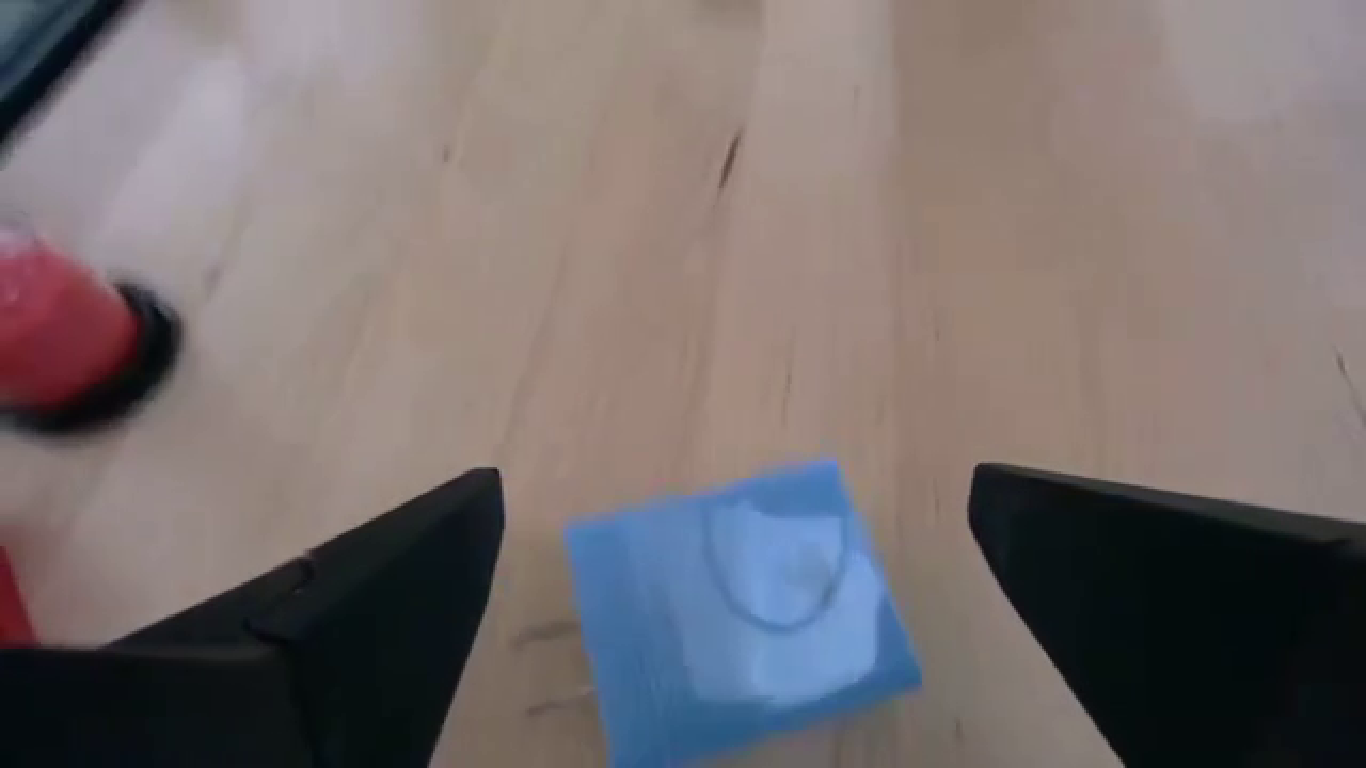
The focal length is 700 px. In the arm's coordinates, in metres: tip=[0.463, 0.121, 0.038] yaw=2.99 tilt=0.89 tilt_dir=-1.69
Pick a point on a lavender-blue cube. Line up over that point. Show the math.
Lavender-blue cube: at (743, 604)
Where the gripper would land: (741, 544)
Offset right in the image ~ 0.000 m
Offset up in the image ~ -0.011 m
Image right, in the arm's axes = (cos(yaw), sin(yaw)) = (cos(2.99), sin(2.99)) = (-0.989, 0.151)
Image up, in the arm's axes = (-sin(yaw), cos(yaw)) = (-0.151, -0.989)
Move = offset right * image right + offset up * image up = 0.000 * (-0.989, 0.151) + (-0.011) * (-0.151, -0.989) = (0.002, 0.011) m
New position = tip + move = (0.463, 0.121) + (0.002, 0.011) = (0.465, 0.132) m
Length of the move = sqrt(0.002**2 + 0.011**2) = 0.011 m
Lined up to begin with (within 0.02 m)? 0.011 < 0.02, so yes
